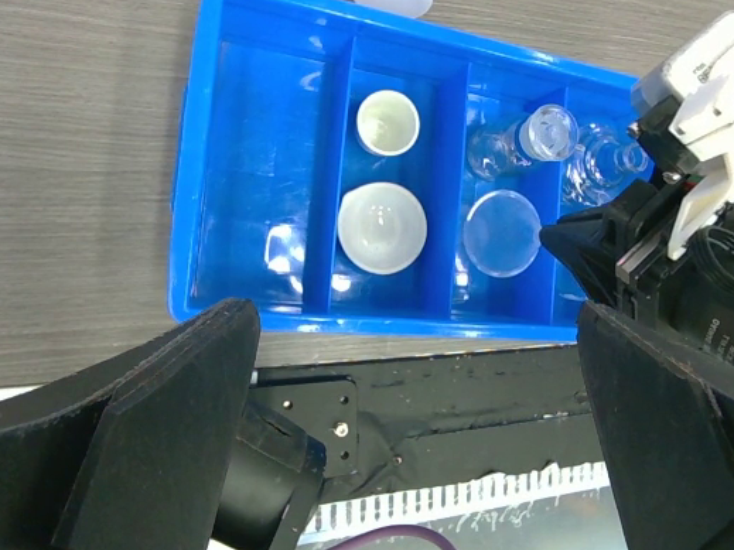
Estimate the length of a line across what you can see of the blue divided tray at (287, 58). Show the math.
True span ≈ 19.4 cm
Edges: (373, 332), (423, 23)
Span in the image = sqrt((423 - 373)^2 + (332 - 23)^2) = 313 px
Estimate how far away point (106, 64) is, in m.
0.358
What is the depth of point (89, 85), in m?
0.354
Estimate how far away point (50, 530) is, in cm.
6.8
